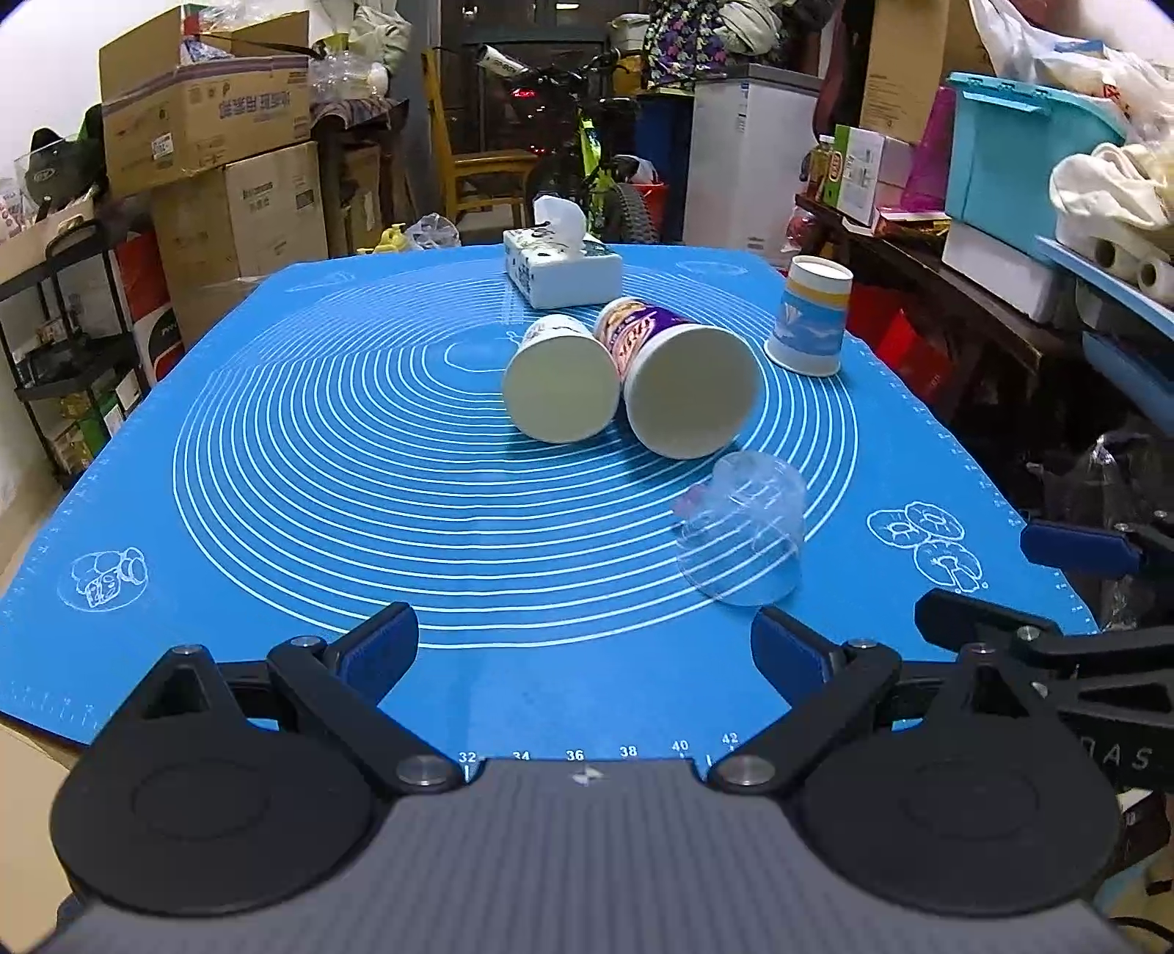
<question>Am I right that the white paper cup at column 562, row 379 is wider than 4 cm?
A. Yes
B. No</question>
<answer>A</answer>
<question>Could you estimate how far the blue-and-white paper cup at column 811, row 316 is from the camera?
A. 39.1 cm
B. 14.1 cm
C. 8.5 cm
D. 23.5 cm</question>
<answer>A</answer>
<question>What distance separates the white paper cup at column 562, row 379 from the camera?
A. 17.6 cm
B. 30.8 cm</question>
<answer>B</answer>
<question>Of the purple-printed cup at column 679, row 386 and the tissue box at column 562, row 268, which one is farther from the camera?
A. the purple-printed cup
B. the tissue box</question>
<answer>B</answer>
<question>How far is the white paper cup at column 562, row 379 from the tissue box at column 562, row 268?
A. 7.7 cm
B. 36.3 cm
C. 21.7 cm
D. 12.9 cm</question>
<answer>C</answer>
